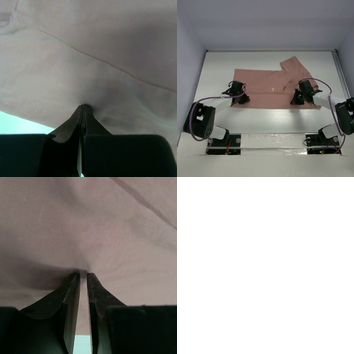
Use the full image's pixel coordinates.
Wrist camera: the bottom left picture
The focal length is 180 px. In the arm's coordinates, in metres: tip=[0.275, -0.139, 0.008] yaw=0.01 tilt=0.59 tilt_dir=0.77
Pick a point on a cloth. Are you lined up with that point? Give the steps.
Cloth: at (78, 211)
Spot straight below the gripper: (81, 275)
Gap right in the image ≈ -0.002 m
Gap up in the image ≈ 0.054 m
Image right, in the arm's axes = (cos(yaw), sin(yaw)) = (cos(0.01), sin(0.01)) = (1.000, 0.010)
Image up, in the arm's axes = (-sin(yaw), cos(yaw)) = (-0.010, 1.000)
Move = gap right × image right + gap up × image up = -0.002 × (1.000, 0.010) + 0.054 × (-0.010, 1.000) = (-0.003, 0.054) m
Goal = tip + move = (0.275, -0.139) + (-0.003, 0.054) = (0.272, -0.085) m
Length of the move = √((-0.003)² + 0.054²) = 0.054 m
Lined up (within 0.02 m)? 0.054 ≥ 0.02, so no
